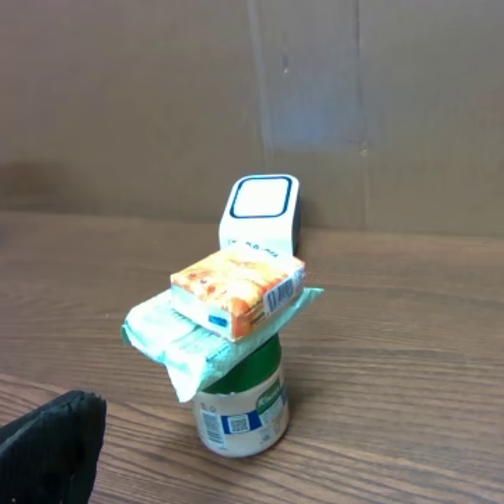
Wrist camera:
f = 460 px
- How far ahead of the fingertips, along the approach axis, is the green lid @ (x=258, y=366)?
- 16.0 cm
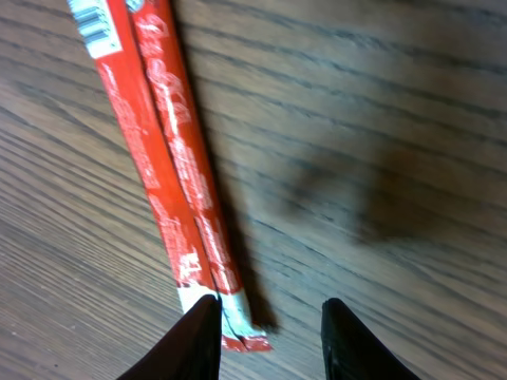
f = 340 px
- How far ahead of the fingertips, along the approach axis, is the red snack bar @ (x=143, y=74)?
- 3.2 cm
